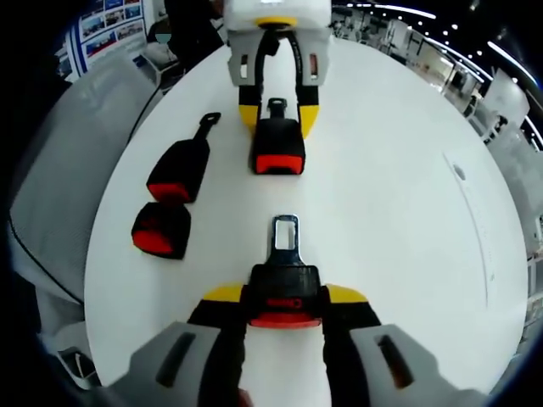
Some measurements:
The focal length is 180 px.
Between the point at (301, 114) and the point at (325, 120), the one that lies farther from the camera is the point at (325, 120).
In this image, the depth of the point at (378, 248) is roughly 148 mm.
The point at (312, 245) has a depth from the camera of 148 mm.
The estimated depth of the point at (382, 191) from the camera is 177 mm.
